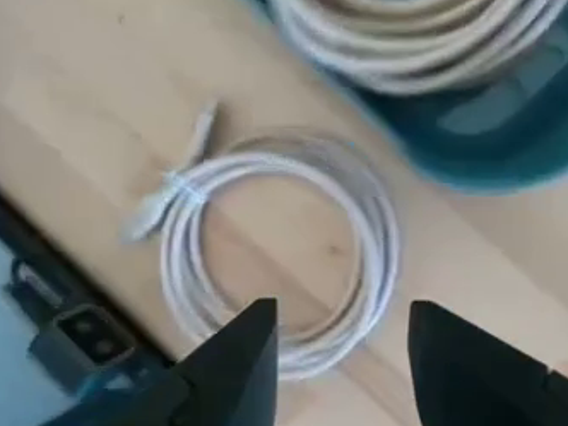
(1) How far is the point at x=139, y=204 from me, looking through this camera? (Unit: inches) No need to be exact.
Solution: 14 inches
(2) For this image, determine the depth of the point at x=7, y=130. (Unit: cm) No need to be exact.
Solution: 39 centimeters
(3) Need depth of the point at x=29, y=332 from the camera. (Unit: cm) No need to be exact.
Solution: 39 centimeters
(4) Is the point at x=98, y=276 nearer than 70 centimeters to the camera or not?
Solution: Yes
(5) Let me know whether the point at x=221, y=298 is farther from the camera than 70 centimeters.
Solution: No
